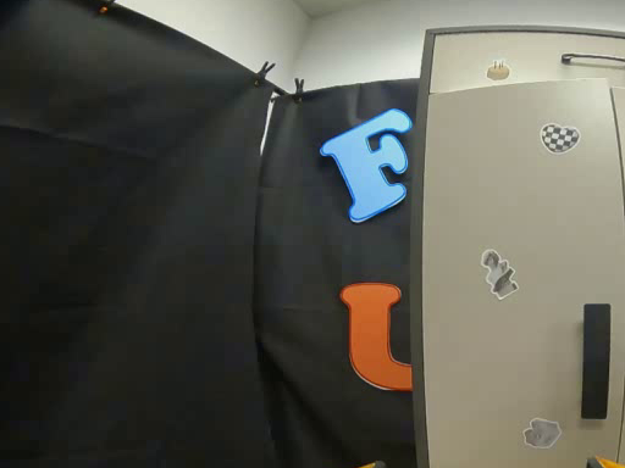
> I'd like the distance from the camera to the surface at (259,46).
The distance from the camera to the surface at (259,46) is 158.3 centimetres.
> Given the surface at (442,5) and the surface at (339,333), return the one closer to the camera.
Between the surface at (442,5) and the surface at (339,333), the one closer to the camera is the surface at (339,333).
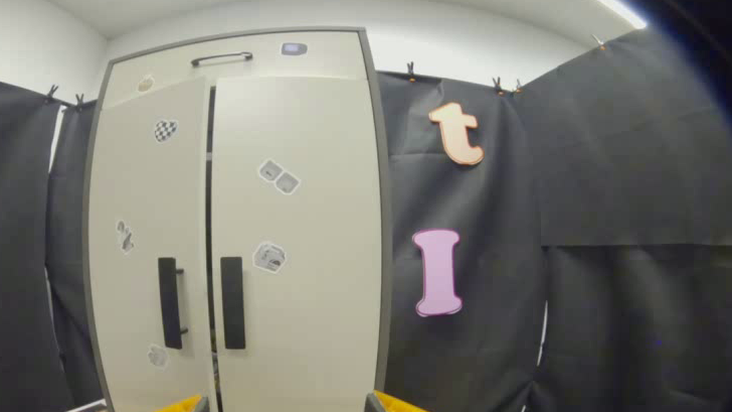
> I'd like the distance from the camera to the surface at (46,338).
The distance from the camera to the surface at (46,338) is 67.1 centimetres.
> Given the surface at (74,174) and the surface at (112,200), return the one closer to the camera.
Between the surface at (74,174) and the surface at (112,200), the one closer to the camera is the surface at (112,200).
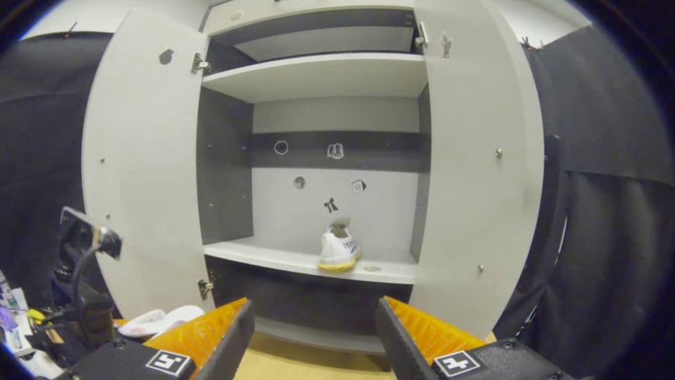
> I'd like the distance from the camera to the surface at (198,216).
The distance from the camera to the surface at (198,216) is 47.4 centimetres.
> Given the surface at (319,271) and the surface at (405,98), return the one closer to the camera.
Between the surface at (319,271) and the surface at (405,98), the one closer to the camera is the surface at (319,271).
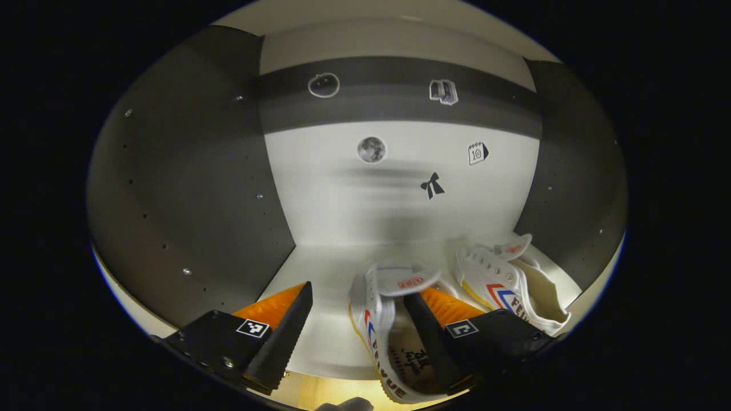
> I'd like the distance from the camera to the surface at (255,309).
The distance from the camera to the surface at (255,309) is 8.6 centimetres.
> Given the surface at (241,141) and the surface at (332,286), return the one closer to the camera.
Between the surface at (241,141) and the surface at (332,286), the one closer to the camera is the surface at (241,141).
